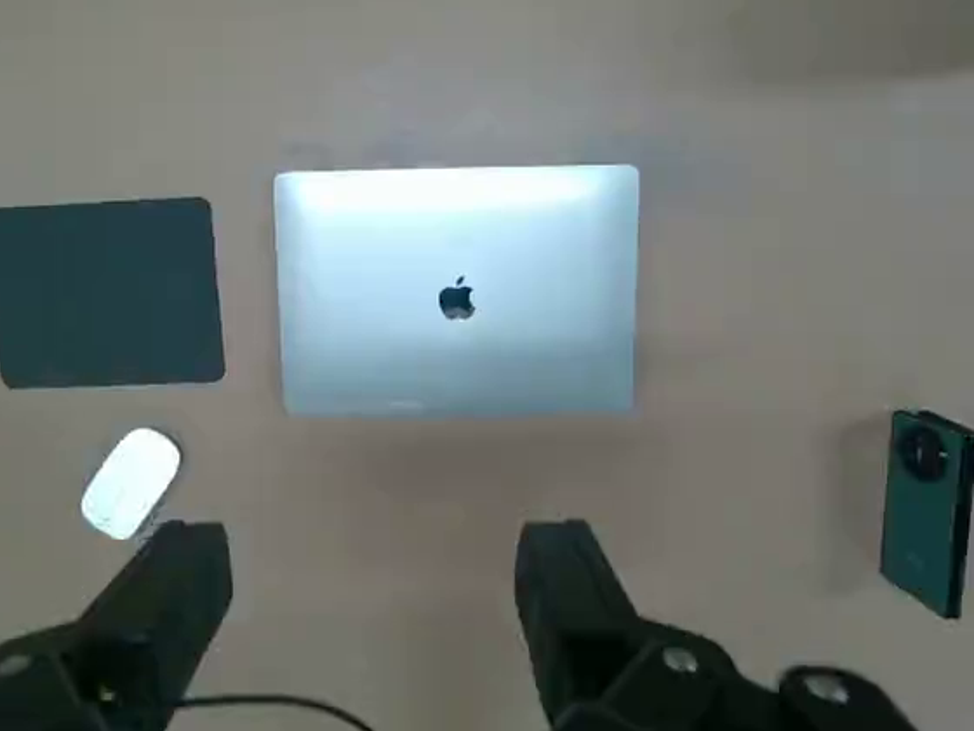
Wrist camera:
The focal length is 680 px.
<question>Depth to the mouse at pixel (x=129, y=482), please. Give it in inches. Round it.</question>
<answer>~24 in</answer>
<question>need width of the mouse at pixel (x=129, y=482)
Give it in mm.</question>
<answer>~63 mm</answer>
